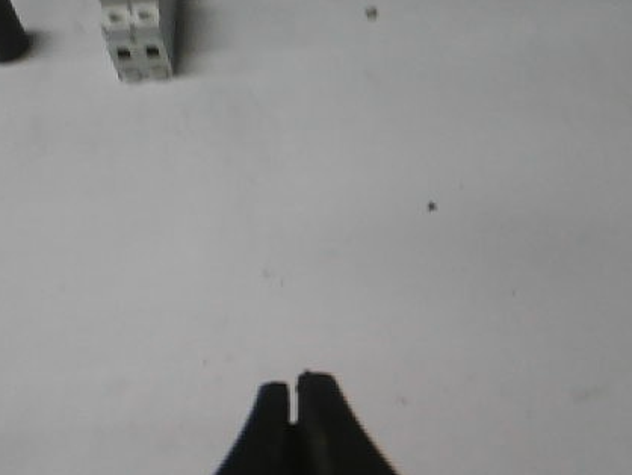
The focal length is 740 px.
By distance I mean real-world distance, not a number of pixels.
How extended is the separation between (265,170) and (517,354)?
0.562 ft

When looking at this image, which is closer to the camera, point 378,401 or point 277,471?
point 277,471

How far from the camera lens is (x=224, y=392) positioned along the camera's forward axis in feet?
1.15

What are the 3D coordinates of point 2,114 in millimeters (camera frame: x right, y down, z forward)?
(-196, -77, 461)

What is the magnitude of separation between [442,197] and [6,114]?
0.894 ft

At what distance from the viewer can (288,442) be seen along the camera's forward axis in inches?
3.64

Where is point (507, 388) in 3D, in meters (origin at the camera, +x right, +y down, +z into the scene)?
(0.087, 0.069, 0.345)

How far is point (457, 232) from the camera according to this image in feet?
1.30

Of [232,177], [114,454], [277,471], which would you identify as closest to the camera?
[277,471]

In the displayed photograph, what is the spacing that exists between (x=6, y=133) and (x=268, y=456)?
1.366ft

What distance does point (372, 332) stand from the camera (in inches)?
14.33

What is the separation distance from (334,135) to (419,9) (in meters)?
0.12

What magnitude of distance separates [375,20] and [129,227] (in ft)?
0.72

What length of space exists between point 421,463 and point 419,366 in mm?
45

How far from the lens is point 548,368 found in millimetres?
350

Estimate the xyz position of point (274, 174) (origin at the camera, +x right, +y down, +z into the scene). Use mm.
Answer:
(-24, -36, 425)

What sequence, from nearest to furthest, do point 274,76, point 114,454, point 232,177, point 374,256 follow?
point 114,454
point 374,256
point 232,177
point 274,76

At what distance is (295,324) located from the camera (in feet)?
1.21

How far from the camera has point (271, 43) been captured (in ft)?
1.61

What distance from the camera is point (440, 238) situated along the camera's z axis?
0.39m

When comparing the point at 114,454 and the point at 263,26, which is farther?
the point at 263,26

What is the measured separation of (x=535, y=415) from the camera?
33.8cm
